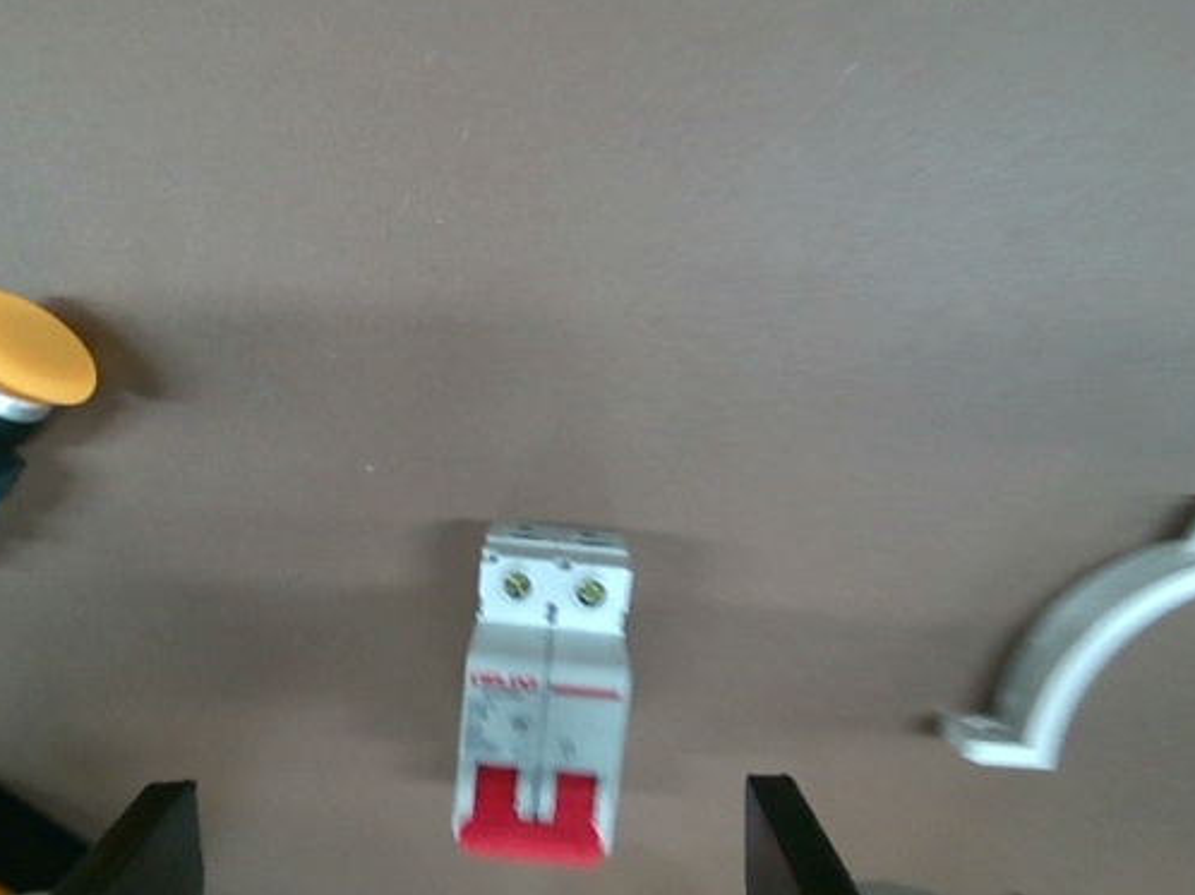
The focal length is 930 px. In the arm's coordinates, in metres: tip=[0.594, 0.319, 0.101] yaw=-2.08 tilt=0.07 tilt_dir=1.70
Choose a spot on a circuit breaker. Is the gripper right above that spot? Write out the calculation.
Circuit breaker: pixel (543, 694)
Going straight down, the gripper lands at: (492, 701)
Offset right in the image: about 0.012 m
Offset up in the image: about 0.002 m
Image right, in the arm's axes = (cos(yaw), sin(yaw)) = (cos(-2.08), sin(-2.08)) = (-0.487, -0.873)
Image up, in the arm's axes = (-sin(yaw), cos(yaw)) = (0.873, -0.487)
Move = offset right * image right + offset up * image up = 0.012 * (-0.487, -0.873) + 0.002 * (0.873, -0.487) = (-0.004, -0.011) m
Target = tip + move = (0.594, 0.319) + (-0.004, -0.011) = (0.590, 0.308) m
Distance to move = sqrt((-0.004)^2 + (-0.011)^2) = 0.012 m
Lined up (within 0.02 m)? 0.012 < 0.02, so yes
